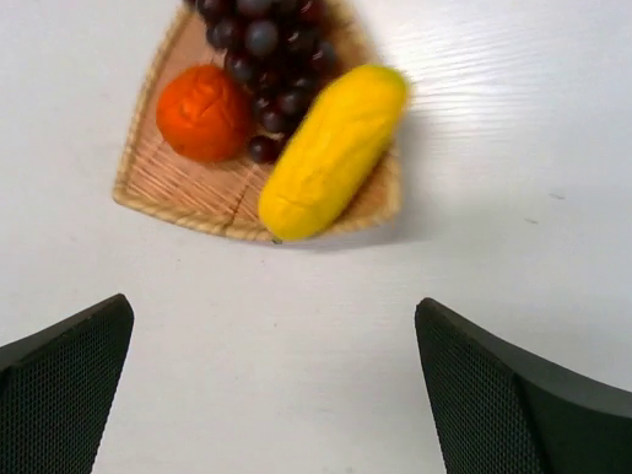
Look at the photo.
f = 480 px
**So how far away from us is the bowl seen at x=177, y=197 in this picture?**
39.1 cm

**So how far away from us is the surface at x=276, y=53 in this picture?**
32.0 cm

**So how far away from us is the surface at x=423, y=256 in this picture?**
35.8 cm

**So how far away from us is the surface at x=335, y=467 in this picture?**
38.8 cm

**So how far away from us is the surface at x=90, y=124 in this picture?**
43.7 cm

**So how far away from us is the surface at x=513, y=211 in this picture?**
33.8 cm

**Is the surface at x=277, y=420 farther from the camera than the surface at x=536, y=173, or is it the other way around?**
the surface at x=277, y=420

**How distant is the surface at x=513, y=211 from the bowl seen at x=177, y=197?**
25.6 cm

